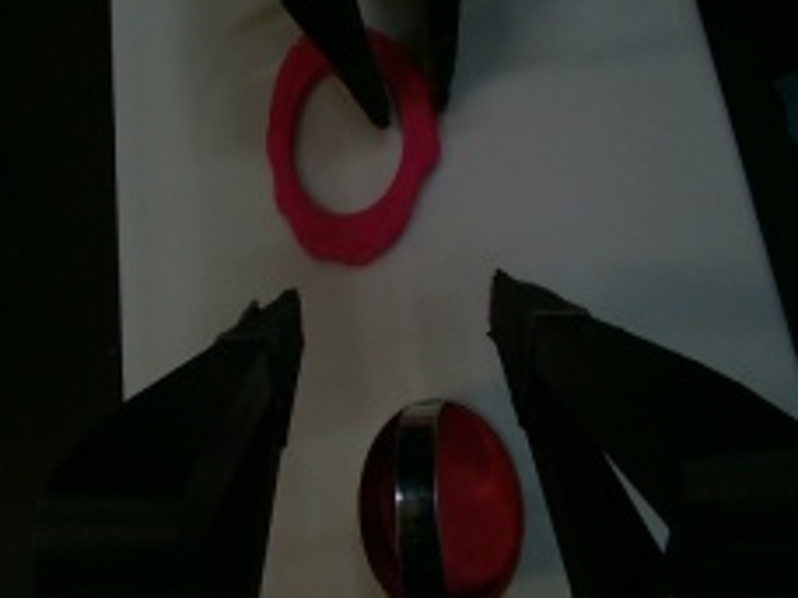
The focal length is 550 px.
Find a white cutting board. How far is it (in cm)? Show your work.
Position in the image: (589, 155)
Edge pixels: (123, 295), (755, 220)
Span in the image = sqrt((755 - 123)^2 + (295 - 220)^2) = 636 px
Physical span ≈ 25.3 cm
Depth = focal length * physical span / span in the image = 550 * 25.3 / 636 = 21.9 cm
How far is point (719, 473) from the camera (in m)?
0.07
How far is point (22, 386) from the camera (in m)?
0.26
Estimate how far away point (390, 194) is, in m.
0.22
